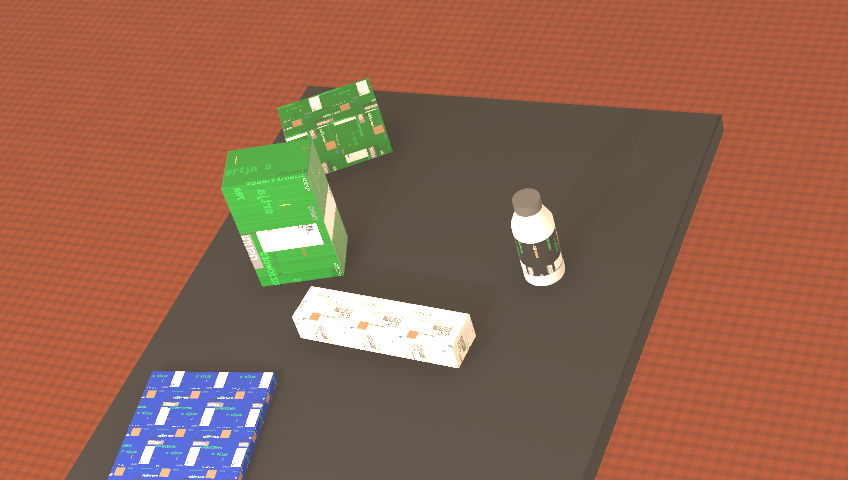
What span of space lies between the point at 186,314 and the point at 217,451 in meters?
0.231

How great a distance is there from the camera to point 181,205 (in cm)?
312.3

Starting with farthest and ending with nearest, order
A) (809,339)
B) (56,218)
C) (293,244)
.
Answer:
(56,218) > (809,339) > (293,244)

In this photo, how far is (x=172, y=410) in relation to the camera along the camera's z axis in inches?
70.38

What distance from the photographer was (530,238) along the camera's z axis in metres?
1.763

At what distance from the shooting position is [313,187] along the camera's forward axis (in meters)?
1.814

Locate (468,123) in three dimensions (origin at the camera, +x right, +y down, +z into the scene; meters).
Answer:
(0.054, -0.142, 2.039)

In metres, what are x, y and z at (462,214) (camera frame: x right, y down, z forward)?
(0.044, -0.029, 1.924)

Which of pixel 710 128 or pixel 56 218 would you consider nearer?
pixel 710 128

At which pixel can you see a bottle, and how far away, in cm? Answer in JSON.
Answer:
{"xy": [536, 239], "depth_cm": 176.4}

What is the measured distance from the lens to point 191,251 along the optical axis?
3022mm

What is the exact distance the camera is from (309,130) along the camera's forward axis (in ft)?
6.511

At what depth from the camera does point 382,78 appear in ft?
10.697

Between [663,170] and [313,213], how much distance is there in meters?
0.403

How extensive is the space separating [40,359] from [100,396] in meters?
0.168

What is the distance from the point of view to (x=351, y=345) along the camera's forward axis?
5.930 ft

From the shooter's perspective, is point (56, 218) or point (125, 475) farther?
point (56, 218)

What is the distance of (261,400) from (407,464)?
7.43 inches
